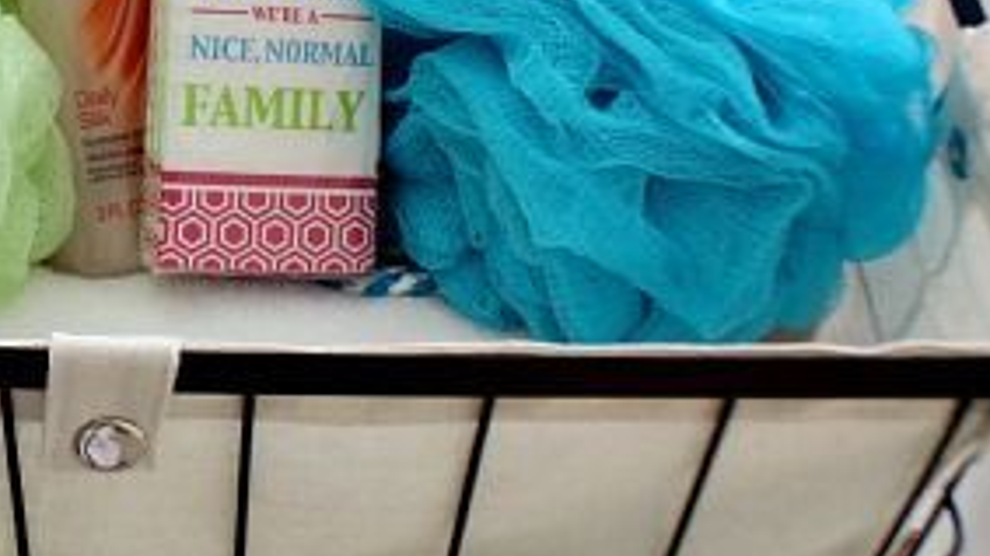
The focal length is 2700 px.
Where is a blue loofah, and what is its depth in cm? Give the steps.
Location: (645, 96)
Edges: (379, 12), (925, 173)
Size in pixels = √((925 - 379)² + (173 - 12)²) = 569 px
Real size ≈ 13.9 cm
Depth = focal length · real size / size in pixels = 2700 · 13.9 / 569 = 66.0 cm
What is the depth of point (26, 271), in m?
0.697
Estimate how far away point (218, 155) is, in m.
0.684
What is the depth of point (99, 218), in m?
0.722
